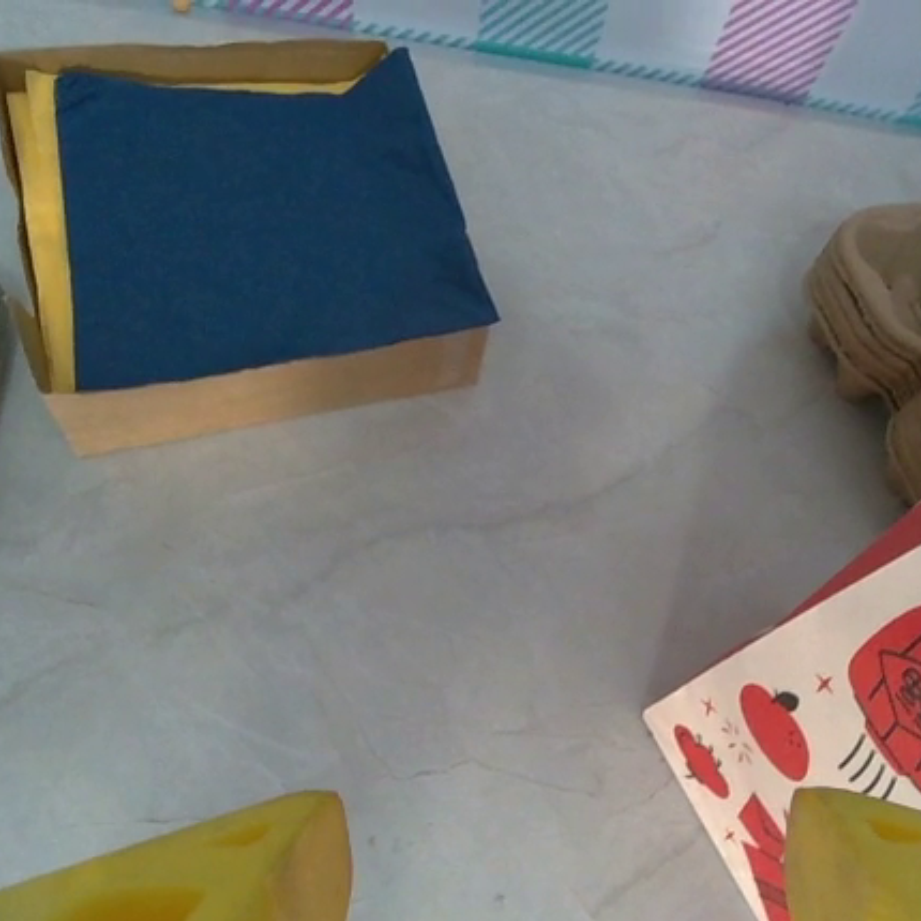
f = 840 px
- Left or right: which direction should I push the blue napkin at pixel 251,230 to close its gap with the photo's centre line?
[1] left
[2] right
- [2] right
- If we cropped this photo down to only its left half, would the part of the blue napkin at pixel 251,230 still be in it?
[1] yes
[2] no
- [1] yes
